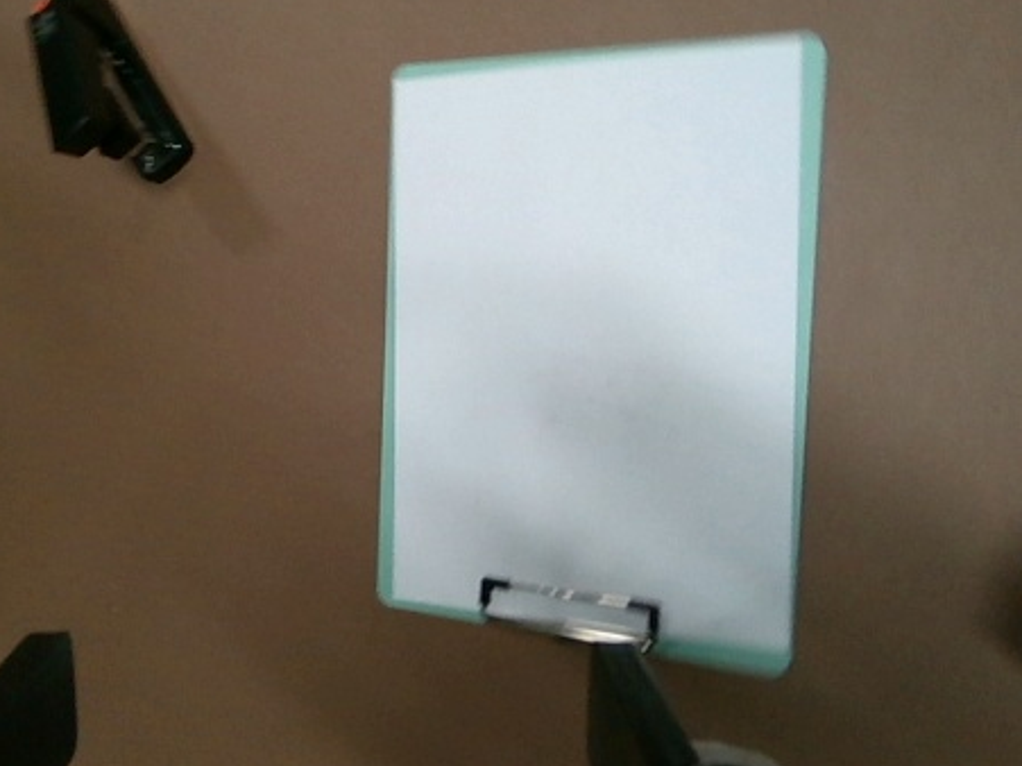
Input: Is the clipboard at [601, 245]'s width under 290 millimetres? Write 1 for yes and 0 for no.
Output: 1
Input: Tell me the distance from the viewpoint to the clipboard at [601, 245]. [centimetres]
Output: 45.5
